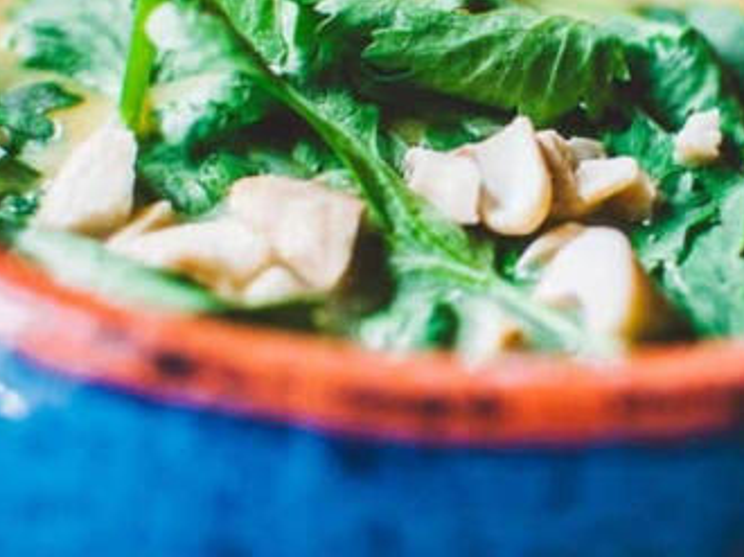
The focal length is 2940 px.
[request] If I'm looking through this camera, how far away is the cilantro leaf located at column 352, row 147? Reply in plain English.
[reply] The depth at the cilantro leaf located at column 352, row 147 is 21.4 cm.
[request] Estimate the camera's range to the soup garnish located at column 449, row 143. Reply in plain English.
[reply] In camera coordinates, the soup garnish located at column 449, row 143 has a depth of 22.2 cm.
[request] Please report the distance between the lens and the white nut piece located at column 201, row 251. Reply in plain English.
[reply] The depth at the white nut piece located at column 201, row 251 is 20.6 cm.
